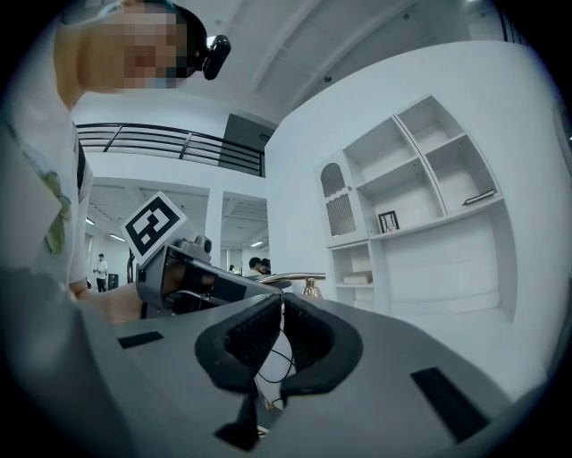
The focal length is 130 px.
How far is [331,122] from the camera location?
1215 mm

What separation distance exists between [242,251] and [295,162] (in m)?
5.483

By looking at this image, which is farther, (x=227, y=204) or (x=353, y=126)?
(x=227, y=204)

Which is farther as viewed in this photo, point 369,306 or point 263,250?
point 263,250

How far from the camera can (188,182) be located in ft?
5.592

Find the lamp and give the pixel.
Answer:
(298, 278)

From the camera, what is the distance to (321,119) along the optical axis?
1.347m

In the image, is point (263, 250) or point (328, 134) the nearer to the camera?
point (328, 134)

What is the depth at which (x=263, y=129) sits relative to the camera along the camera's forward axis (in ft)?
12.775

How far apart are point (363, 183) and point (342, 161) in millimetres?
229

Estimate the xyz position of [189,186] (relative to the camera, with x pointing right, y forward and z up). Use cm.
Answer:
(-145.0, 174.3, 60.8)

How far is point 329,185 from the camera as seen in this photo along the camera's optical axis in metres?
0.909

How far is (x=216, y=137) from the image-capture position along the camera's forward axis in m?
2.450

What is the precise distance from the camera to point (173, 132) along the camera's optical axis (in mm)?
1932

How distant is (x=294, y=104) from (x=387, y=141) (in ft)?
11.316

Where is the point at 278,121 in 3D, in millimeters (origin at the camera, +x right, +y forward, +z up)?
(-219, 3277, 3012)

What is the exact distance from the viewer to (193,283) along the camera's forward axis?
0.375 feet

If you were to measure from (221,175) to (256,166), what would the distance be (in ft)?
3.185
